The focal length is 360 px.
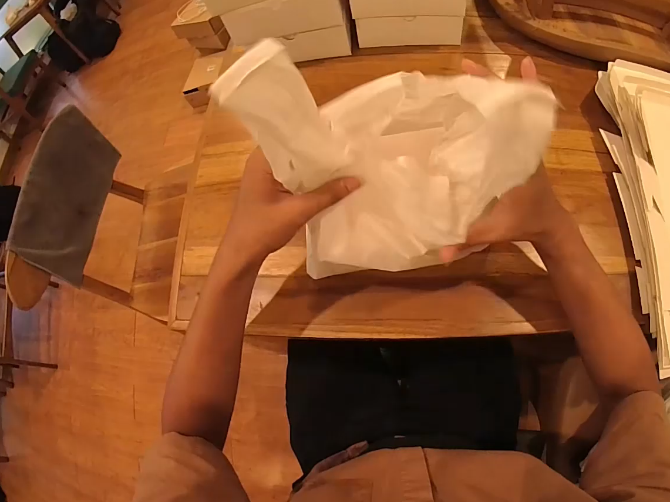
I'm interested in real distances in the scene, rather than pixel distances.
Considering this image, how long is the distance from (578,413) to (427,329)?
17.00 inches

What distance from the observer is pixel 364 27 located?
47.2cm

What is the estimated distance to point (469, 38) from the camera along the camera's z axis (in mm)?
501

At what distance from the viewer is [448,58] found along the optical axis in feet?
1.636

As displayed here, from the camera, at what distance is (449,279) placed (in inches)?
15.02

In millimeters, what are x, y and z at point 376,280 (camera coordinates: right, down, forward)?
(45, 32, 395)

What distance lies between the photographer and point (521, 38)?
1.564 feet

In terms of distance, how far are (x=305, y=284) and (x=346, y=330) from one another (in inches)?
2.78

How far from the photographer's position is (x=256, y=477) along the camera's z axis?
109.9 cm

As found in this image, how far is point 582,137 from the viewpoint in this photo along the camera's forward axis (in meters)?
0.402

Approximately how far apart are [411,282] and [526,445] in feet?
1.953

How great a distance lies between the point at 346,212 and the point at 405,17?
33.4 cm

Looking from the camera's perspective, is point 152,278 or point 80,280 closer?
point 80,280

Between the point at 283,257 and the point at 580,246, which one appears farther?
the point at 283,257

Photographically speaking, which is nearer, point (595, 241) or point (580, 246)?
point (580, 246)

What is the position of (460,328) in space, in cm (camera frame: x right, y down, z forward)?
(13.2, 8.3, 36.4)

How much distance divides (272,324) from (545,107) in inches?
13.73

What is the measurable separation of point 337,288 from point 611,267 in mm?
336

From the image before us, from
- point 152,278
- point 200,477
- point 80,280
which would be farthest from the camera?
point 152,278

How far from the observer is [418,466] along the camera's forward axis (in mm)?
319

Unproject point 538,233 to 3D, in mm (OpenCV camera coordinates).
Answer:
(170, -15, 270)

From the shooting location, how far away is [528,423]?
0.559 metres

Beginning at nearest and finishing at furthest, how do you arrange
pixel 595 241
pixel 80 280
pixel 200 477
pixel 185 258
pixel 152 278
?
pixel 200 477
pixel 595 241
pixel 185 258
pixel 80 280
pixel 152 278
